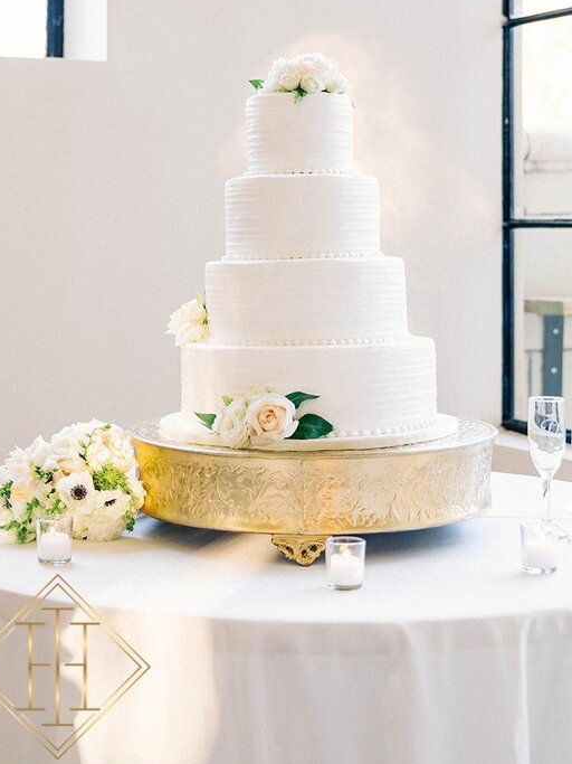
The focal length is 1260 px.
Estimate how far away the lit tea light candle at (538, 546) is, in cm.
190.3
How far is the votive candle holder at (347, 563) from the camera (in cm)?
181.6
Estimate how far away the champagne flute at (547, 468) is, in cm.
212.9
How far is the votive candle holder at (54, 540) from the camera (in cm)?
194.9
